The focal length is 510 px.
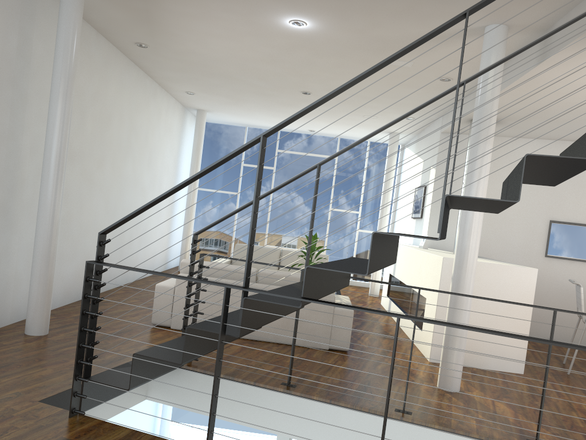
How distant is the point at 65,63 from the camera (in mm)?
3383

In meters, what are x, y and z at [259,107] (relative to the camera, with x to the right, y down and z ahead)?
(-0.45, -1.68, 6.80)

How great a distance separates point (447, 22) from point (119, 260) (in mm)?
4638

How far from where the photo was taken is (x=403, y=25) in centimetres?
347

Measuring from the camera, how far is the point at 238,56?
15.2 feet

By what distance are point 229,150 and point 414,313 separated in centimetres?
483

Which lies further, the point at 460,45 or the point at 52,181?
the point at 460,45

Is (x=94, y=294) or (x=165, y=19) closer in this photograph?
(x=94, y=294)

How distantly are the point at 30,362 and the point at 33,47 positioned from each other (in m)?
2.13

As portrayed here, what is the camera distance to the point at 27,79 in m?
3.48

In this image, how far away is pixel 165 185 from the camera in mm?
6965

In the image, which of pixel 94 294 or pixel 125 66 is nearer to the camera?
pixel 94 294

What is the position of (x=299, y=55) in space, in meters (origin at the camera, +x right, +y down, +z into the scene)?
(0.06, -1.54, 4.38)

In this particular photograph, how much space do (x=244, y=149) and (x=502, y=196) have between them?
1.33 m

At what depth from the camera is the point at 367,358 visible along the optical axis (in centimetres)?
392

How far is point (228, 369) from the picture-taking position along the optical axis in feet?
10.6

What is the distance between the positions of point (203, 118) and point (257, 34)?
143 inches

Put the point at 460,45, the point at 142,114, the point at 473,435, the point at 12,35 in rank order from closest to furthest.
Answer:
the point at 473,435, the point at 12,35, the point at 460,45, the point at 142,114

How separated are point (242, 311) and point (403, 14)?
7.58 feet

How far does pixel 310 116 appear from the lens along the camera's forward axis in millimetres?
6960

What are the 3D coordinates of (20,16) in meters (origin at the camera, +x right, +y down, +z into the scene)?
(-1.78, -1.41, 3.32)

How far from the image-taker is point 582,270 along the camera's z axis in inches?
216

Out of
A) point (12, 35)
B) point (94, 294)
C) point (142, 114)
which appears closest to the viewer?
point (94, 294)
